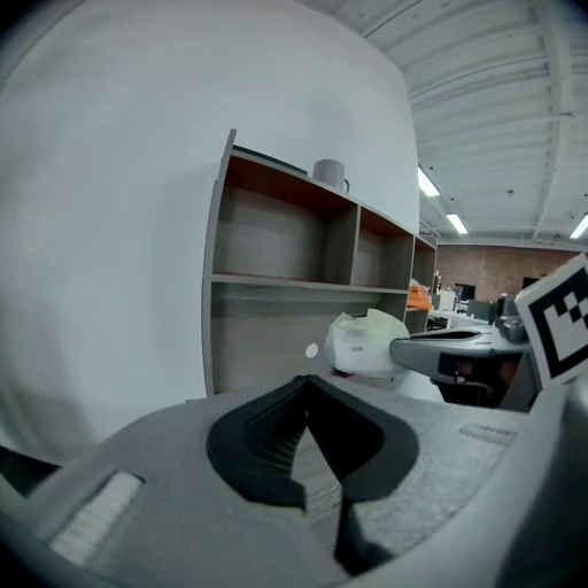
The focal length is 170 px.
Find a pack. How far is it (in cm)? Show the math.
Position in the image: (361, 342)
Edges: (357, 375), (373, 309)
Span in the image = √((373 − 357)² + (375 − 309)²) = 68 px
Actual span ≈ 7.9 cm
Distance = focal length × actual span ÷ span in the image = 170 × 7.9 ÷ 68 = 19.8 cm
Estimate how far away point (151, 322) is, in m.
0.296
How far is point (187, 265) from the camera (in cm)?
32.9
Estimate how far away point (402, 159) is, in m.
0.707
